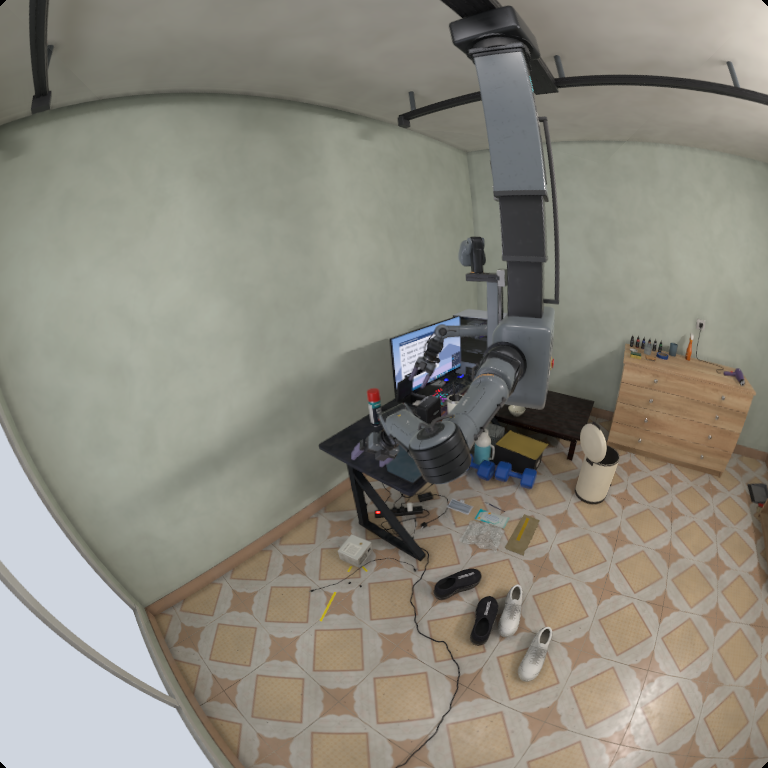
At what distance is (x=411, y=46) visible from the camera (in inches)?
34.02

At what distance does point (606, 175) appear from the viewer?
187.1 cm

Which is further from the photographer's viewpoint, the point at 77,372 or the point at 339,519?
the point at 339,519

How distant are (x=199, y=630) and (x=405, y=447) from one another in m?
1.69

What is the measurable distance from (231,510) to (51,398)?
1.13m

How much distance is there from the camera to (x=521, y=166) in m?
0.70

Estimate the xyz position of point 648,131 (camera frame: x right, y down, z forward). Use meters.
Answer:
(1.947, -1.859, 1.283)

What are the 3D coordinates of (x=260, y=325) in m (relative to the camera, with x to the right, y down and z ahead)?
(-0.630, -0.298, 1.557)

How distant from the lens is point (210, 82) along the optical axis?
0.87 meters

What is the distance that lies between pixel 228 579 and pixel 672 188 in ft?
13.99

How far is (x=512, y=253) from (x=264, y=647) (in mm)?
1981

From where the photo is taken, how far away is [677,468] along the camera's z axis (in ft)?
6.04

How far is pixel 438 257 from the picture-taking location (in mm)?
2579

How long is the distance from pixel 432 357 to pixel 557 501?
4.486ft

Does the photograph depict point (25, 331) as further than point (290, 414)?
No

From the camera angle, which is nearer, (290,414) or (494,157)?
(494,157)

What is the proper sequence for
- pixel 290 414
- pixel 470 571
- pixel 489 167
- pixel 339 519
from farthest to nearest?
pixel 489 167 > pixel 339 519 > pixel 290 414 > pixel 470 571

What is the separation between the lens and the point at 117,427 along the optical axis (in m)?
1.08

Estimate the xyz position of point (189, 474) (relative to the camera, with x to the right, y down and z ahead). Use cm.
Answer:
(-97.9, 45.6, 139.0)

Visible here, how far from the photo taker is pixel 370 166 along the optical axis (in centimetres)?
182.3

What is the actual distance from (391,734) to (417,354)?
75.53 inches

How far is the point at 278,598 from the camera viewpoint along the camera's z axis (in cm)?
146.4

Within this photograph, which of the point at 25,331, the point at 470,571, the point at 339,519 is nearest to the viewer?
the point at 25,331
